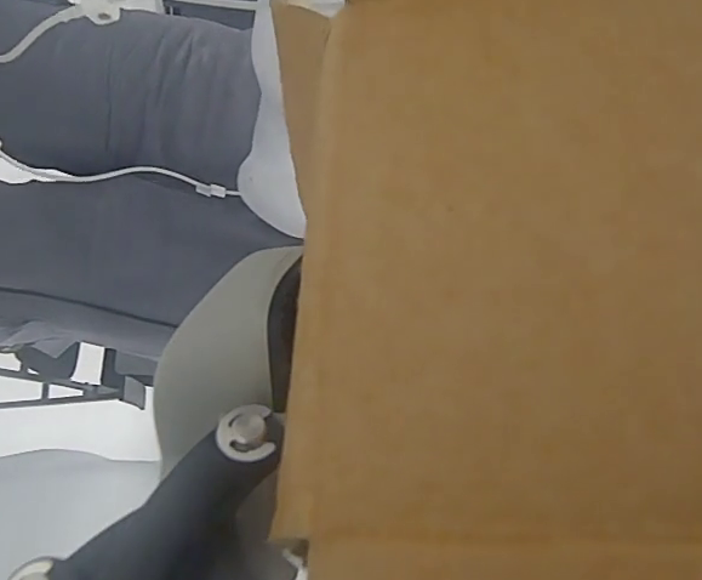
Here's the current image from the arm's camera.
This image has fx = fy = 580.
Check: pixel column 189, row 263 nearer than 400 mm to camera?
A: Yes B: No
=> B
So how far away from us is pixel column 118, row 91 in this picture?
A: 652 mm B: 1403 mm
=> A
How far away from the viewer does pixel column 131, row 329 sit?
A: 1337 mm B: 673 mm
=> B
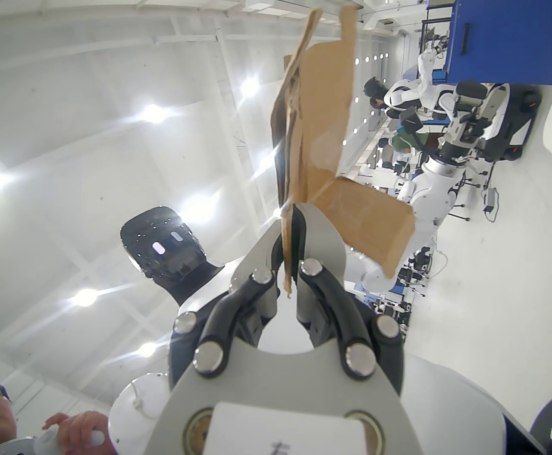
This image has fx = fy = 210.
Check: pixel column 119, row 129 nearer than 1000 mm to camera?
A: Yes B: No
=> B
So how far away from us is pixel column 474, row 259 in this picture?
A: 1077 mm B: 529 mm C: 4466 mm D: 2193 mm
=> D
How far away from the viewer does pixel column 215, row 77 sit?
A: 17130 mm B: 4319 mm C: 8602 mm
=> B
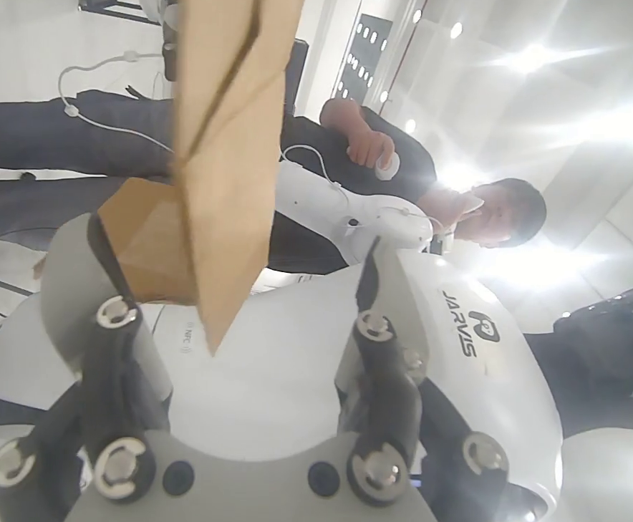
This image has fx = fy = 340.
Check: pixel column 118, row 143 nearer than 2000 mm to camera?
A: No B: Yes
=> B
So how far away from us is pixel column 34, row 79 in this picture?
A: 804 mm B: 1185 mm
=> B
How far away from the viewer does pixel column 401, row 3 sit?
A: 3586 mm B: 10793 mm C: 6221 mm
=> C
